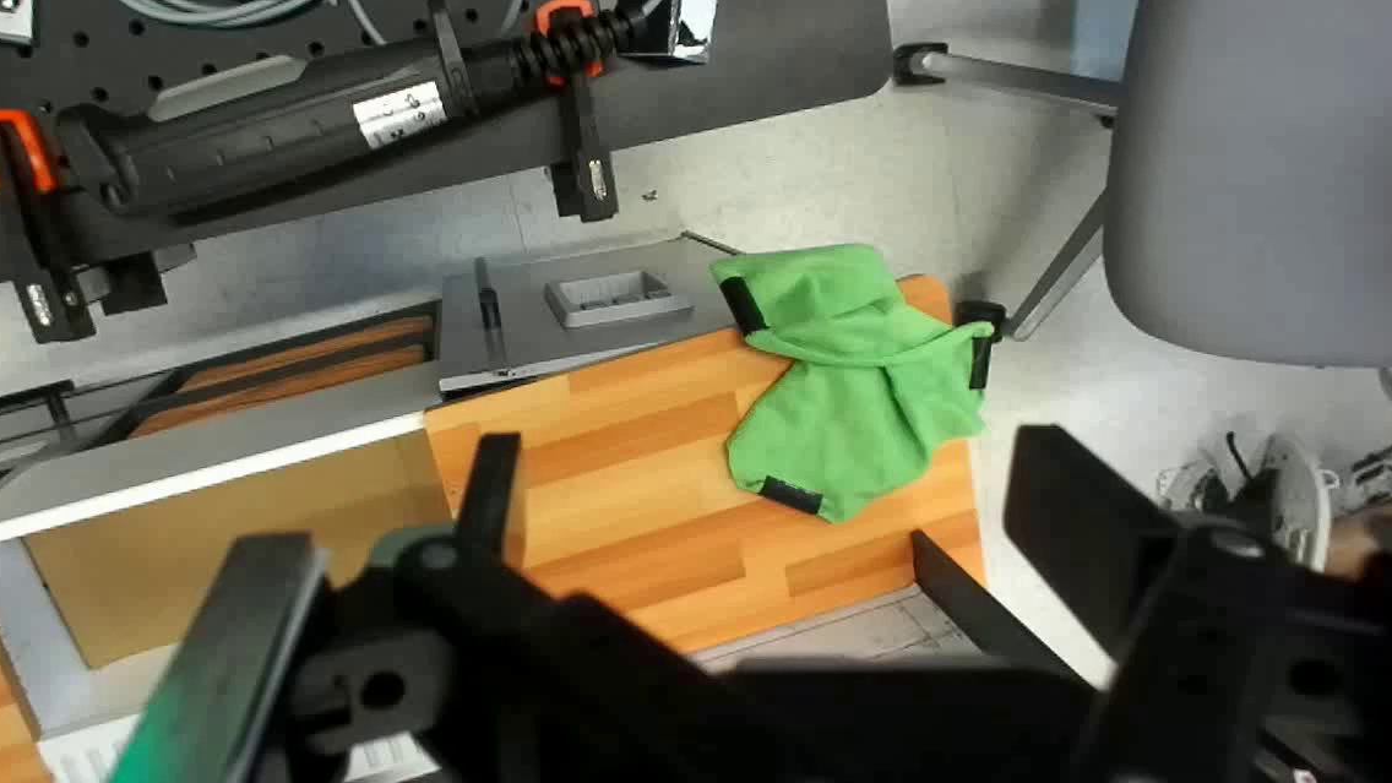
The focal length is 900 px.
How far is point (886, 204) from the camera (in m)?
1.289
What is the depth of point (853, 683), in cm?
9.3
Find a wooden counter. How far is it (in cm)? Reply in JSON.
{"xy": [619, 473], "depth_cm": 66.9}
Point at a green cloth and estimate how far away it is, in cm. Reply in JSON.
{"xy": [853, 400], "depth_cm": 66.9}
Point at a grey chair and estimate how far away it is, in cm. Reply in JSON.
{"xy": [1267, 140], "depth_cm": 71.3}
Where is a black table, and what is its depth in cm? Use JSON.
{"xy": [766, 55], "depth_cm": 50.1}
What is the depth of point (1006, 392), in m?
1.406
